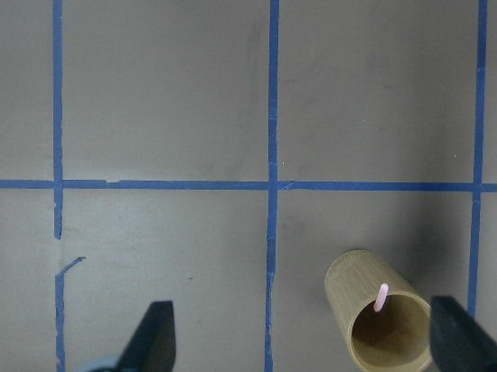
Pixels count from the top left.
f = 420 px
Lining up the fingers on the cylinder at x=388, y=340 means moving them 11cm to the right and 16cm down.
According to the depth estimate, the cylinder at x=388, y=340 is 43cm from the camera.
